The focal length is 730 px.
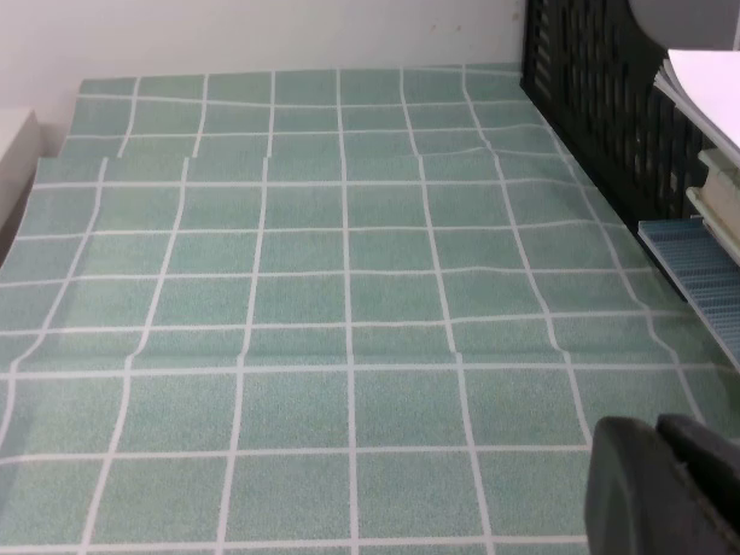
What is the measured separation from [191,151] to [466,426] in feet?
0.905

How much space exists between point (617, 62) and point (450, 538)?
27.5 cm

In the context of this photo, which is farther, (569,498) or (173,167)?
(173,167)

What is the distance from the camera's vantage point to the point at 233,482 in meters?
0.285

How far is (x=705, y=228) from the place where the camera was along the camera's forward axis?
314mm

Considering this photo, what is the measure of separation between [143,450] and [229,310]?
3.38 inches

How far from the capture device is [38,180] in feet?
1.456

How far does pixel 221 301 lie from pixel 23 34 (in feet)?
0.969

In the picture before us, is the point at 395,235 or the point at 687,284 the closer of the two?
the point at 687,284

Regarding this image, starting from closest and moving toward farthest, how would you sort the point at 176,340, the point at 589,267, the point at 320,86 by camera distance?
1. the point at 176,340
2. the point at 589,267
3. the point at 320,86

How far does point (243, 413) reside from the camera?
12.23 inches

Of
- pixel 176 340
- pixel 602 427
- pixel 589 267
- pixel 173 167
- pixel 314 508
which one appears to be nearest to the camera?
pixel 602 427

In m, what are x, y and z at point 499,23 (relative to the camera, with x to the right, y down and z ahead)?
(0.097, -0.191, 0.556)

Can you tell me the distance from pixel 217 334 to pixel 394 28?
0.308 metres

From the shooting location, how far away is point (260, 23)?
0.537 metres

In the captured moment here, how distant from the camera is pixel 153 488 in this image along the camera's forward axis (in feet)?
0.930

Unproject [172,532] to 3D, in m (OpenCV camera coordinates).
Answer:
(-0.072, 0.093, 0.269)

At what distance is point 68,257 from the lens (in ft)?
1.282

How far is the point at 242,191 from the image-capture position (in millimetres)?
438

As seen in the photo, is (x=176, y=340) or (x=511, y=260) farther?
(x=511, y=260)

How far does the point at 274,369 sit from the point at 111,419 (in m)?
0.071

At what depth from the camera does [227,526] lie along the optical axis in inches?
10.66

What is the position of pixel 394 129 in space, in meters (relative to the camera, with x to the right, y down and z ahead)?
(0.017, -0.102, 0.505)
